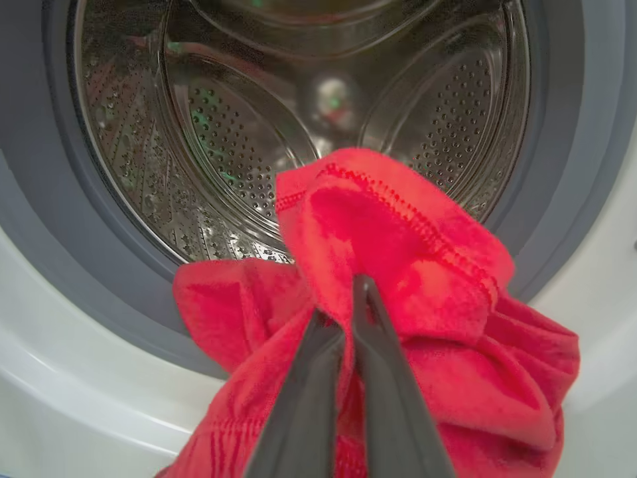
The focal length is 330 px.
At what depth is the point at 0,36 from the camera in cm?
16.3

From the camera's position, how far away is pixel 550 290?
0.527ft

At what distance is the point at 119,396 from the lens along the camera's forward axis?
0.814ft

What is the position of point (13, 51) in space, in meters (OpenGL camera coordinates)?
(-0.159, 0.098, -0.171)

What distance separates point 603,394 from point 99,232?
330 mm

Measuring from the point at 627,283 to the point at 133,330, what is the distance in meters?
0.287

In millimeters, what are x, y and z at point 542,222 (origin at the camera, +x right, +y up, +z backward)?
(103, 7, -142)

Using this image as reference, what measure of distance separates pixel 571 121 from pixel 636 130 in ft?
0.096

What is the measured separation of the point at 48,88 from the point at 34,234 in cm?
8.8

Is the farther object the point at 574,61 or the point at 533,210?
the point at 533,210

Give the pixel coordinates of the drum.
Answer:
[243,133]

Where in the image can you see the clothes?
[402, 265]

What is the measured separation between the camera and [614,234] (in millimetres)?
141

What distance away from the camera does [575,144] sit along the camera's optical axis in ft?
0.408

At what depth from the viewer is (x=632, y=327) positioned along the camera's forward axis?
0.154m

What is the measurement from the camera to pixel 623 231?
0.139m

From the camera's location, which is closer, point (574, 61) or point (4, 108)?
point (574, 61)

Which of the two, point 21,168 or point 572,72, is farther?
point 21,168

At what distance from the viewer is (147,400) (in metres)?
0.247
